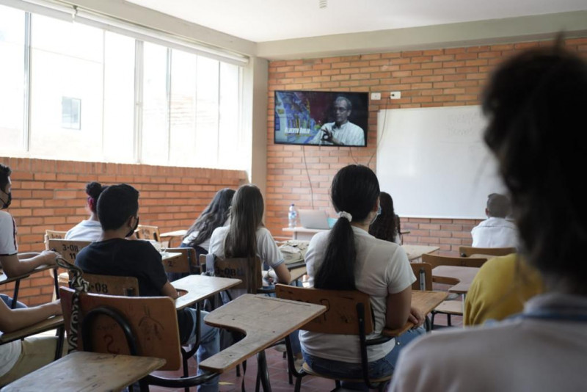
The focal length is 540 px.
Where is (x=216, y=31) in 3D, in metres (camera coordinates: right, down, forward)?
(-1.00, -2.12, 6.91)

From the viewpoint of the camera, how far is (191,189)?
6848 mm

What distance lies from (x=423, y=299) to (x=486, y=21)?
4.87m

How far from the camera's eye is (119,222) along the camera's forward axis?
232cm

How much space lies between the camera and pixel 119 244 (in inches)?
88.7

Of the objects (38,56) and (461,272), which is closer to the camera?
(461,272)

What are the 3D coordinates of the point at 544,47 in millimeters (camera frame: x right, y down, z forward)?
(275, -162, 585)

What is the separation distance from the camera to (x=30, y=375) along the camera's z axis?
1.43m

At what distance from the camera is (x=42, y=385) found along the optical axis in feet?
4.50

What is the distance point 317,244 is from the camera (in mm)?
2279

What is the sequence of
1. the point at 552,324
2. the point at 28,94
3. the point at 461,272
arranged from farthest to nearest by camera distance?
the point at 28,94
the point at 461,272
the point at 552,324

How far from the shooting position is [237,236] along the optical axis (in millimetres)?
3098

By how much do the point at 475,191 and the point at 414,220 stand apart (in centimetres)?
628

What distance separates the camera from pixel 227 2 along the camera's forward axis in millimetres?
5781

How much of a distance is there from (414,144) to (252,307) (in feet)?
17.2

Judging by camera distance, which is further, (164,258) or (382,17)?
(382,17)

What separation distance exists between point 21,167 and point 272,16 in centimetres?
318

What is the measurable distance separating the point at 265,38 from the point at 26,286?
426 centimetres

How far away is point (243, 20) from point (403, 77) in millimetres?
2149

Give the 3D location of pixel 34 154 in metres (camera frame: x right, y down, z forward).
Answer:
(-2.50, -0.40, 5.16)

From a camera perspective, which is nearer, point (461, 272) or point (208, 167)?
point (461, 272)

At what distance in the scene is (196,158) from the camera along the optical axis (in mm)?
7039

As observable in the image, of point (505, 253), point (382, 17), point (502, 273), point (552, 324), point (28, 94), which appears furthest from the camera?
point (382, 17)
